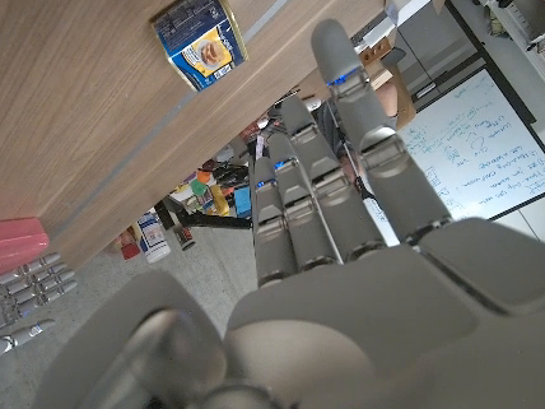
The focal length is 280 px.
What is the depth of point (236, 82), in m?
0.510
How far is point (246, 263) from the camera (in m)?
2.304
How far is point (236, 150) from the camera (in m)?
1.307
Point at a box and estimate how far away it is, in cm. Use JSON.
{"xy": [203, 36], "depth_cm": 29.6}
